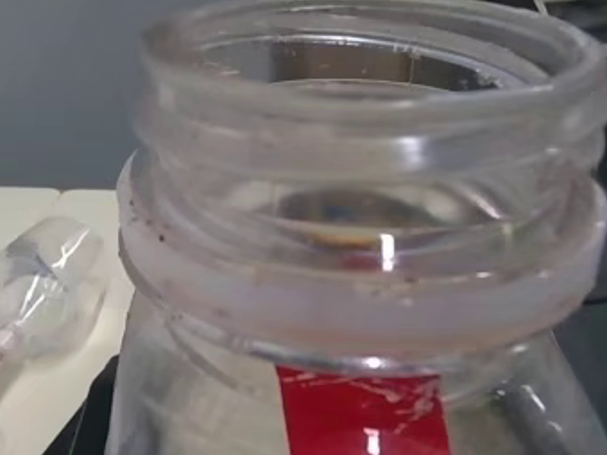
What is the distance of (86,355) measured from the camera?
0.412m

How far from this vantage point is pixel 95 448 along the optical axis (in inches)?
2.62

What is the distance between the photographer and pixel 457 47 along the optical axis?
0.078 m

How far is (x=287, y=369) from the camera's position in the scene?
63mm
